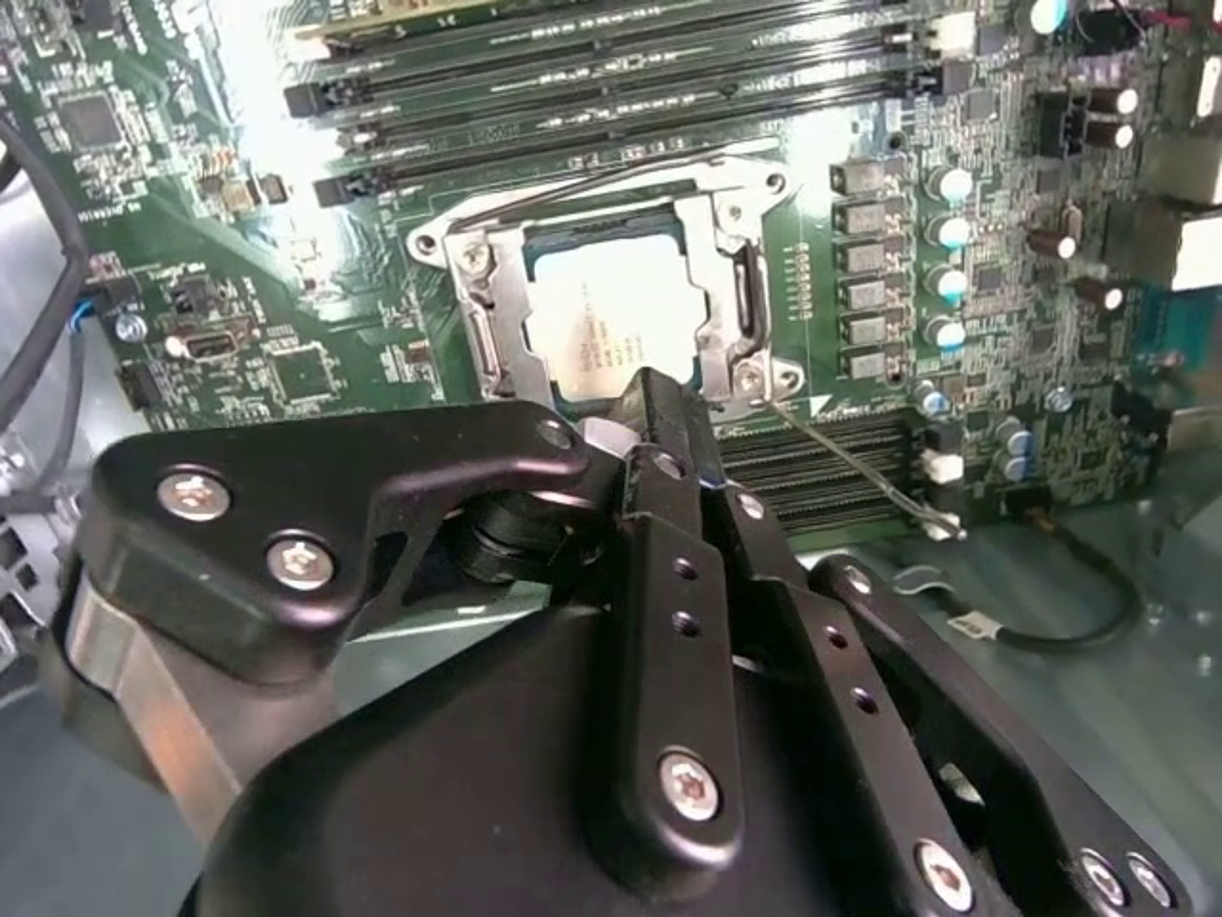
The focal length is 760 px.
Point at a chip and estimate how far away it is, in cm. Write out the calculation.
Pixel: (86, 115)
Edges: (67, 130), (114, 114)
Size in pixels = sqrt((114 - 67)^2 + (130 - 114)^2) = 50 px
True size: about 1.3 cm
Depth = focal length * true size / size in pixels = 760 * 1.3 / 50 = 19.8 cm
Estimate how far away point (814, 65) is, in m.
0.188
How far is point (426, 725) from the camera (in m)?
0.065
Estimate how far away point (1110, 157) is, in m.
0.201
